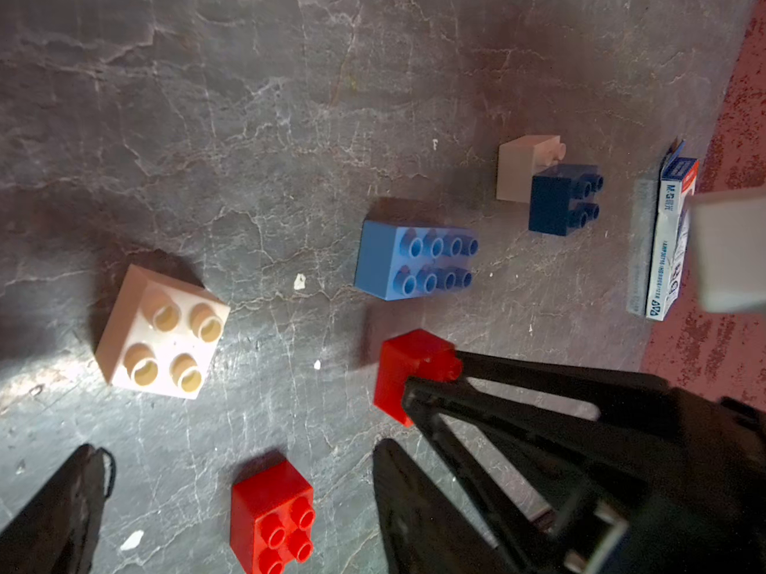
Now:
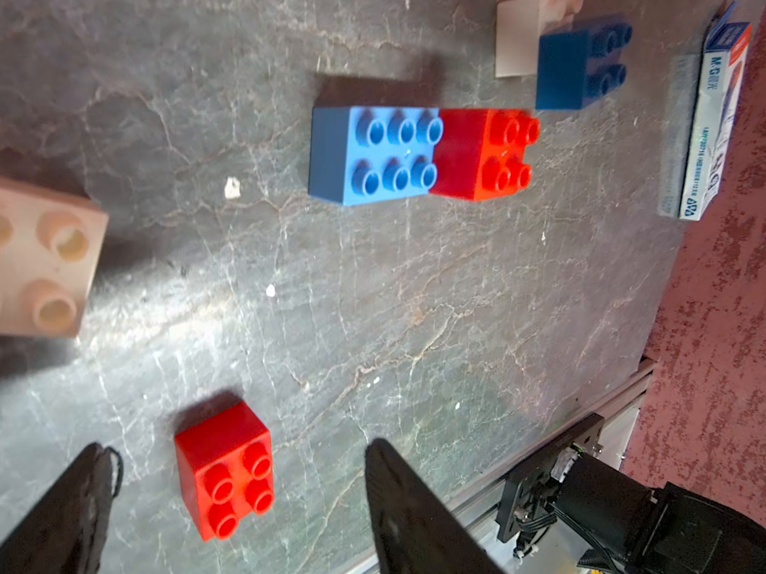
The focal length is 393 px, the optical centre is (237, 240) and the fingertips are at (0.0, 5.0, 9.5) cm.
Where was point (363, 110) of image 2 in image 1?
[407, 230]
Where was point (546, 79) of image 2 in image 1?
[537, 208]
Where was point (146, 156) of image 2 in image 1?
[245, 256]
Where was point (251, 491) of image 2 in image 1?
[294, 541]
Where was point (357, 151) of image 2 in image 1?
[400, 260]
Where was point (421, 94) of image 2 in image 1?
[440, 212]
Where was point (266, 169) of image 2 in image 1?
[325, 267]
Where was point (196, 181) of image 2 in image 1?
[275, 276]
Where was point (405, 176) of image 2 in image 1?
[433, 280]
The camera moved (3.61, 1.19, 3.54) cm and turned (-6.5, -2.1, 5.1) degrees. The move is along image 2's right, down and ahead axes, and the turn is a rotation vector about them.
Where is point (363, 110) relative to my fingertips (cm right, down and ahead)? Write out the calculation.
Same point in image 1: (407, 230)
Lens distortion: small, but non-square pixels can throw off triangulation
Estimated depth ≈ 13.4 cm
Right of the camera ≈ 4.3 cm
Down from the camera ≈ -4.2 cm
From the fingertips = (right, down, depth) - fingertips = (4.3, -4.2, 13.4) - (0.0, 5.0, 9.5) = (4.3, -9.2, 3.9) cm
Between the fingers? no
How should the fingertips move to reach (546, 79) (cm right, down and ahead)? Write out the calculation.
Same point in image 1: (537, 208)
Lens distortion: small, but non-square pixels can throw off triangulation
Estimated depth ≈ 18.3 cm
Right of the camera ≈ 14.5 cm
Down from the camera ≈ -7.0 cm
From the fingertips = (right, down, depth) - fingertips = (14.5, -7.0, 18.3) - (0.0, 5.0, 9.5) = (14.5, -12.0, 8.8) cm
Between the fingers? no
